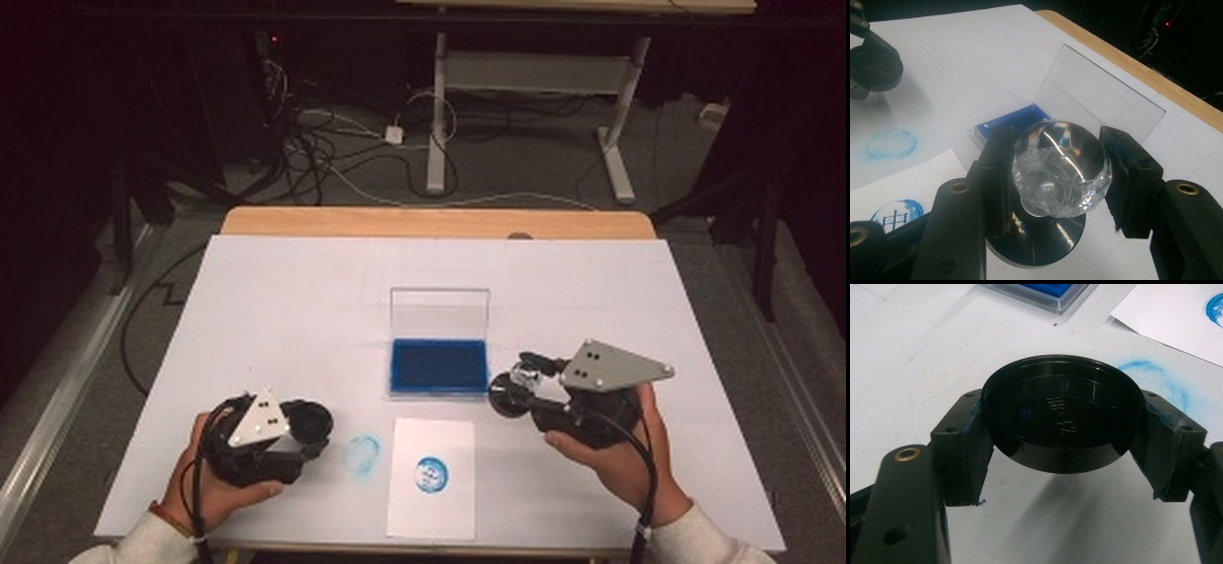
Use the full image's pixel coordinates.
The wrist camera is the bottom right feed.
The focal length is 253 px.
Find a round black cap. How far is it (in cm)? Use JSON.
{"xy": [1063, 416], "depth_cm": 9.3}
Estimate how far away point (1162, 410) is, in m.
0.074
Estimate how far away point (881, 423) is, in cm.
16.4
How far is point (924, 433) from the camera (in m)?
0.156
